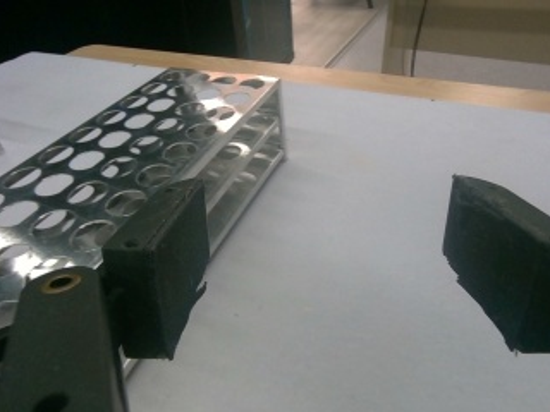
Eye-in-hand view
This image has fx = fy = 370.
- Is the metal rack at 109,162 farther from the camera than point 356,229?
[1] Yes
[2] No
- 2
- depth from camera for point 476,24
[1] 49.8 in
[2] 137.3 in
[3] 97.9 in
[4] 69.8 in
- 1
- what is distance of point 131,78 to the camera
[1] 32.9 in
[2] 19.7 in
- 2
